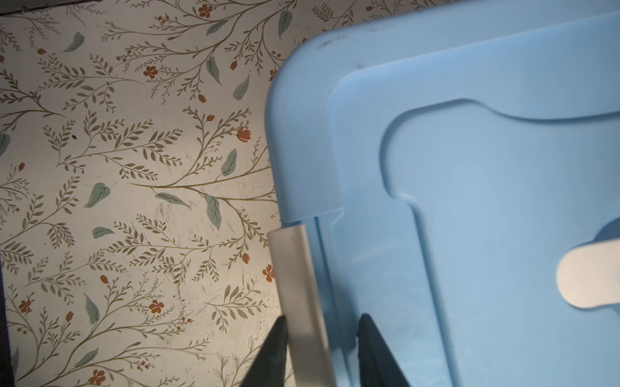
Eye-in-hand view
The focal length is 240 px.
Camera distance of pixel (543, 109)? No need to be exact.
10 centimetres
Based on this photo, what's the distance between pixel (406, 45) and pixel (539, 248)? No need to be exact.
10 centimetres
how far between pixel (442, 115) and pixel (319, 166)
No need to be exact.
6 centimetres
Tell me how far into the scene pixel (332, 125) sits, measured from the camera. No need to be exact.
10 centimetres
